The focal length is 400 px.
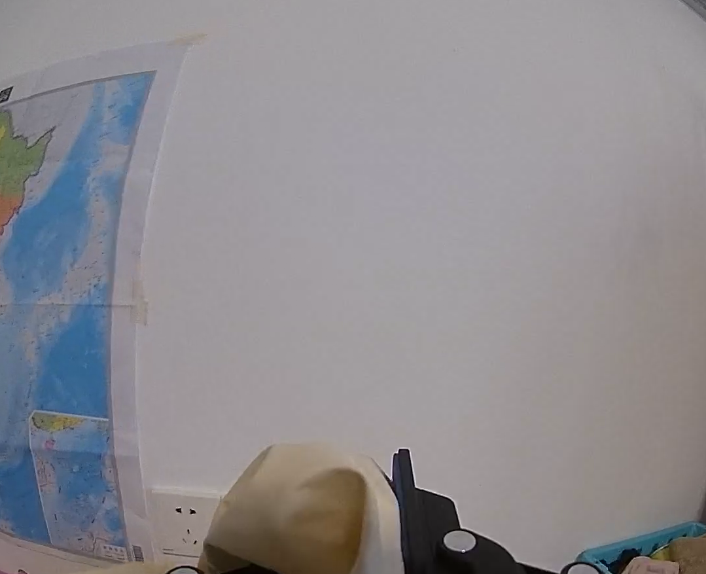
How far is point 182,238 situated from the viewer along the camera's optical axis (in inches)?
15.81

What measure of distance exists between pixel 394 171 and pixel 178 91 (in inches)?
10.71

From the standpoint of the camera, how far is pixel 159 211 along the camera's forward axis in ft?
1.31

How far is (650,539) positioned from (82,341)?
2.901ft

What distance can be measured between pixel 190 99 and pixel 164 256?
18.6cm

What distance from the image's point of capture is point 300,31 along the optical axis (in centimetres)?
42.5

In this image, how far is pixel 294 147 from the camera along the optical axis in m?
0.42

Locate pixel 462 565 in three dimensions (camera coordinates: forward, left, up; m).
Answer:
(0.061, -0.021, -0.053)

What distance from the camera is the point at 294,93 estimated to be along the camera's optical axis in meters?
0.42

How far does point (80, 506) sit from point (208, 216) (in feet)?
1.33

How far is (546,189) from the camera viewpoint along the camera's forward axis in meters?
0.45

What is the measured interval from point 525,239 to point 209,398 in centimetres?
40.2

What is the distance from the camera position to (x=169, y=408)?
1.320 feet

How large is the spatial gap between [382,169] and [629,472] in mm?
549

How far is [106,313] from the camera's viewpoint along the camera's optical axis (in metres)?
0.40

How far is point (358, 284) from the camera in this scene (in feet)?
1.39

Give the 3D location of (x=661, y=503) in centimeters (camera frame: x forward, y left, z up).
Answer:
(45.6, -52.5, -33.8)

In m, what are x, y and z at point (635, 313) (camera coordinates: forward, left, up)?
(0.458, -0.389, -0.019)
